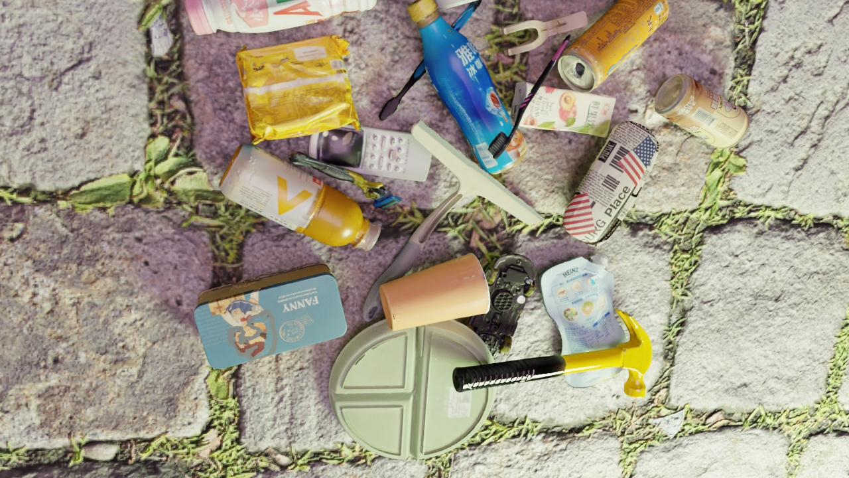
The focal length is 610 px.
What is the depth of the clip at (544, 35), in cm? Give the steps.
Edge pixels: (504, 34), (586, 13)
Real span across the line of sight ≈ 10.2 cm
Span in pixels = √((586 − 504)² + (34 − 13)²) = 85 px
Depth = focal length × real span / span in pixels = 610 × 10.2 / 85 = 73.2 cm
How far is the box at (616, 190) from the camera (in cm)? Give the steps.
Edge pixels: (646, 127), (578, 240)
Real span across the line of sight ≈ 17.0 cm
Span in pixels = √((646 − 578)² + (240 − 127)²) = 132 px
Depth = focal length × real span / span in pixels = 610 × 17.0 / 132 = 78.6 cm
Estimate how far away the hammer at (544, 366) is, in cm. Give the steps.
Edge pixels: (456, 367), (645, 373)
Real span across the line of sight ≈ 25.3 cm
Span in pixels = √((645 − 456)² + (373 − 367)²) = 189 px
Depth = focal length × real span / span in pixels = 610 × 25.3 / 189 = 81.7 cm
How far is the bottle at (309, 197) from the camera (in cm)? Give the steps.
Edge pixels: (228, 166), (377, 241)
Real span across the line of sight ≈ 19.5 cm
Span in pixels = √((377 − 228)² + (241 − 166)²) = 167 px
Depth = focal length × real span / span in pixels = 610 × 19.5 / 167 = 71.2 cm
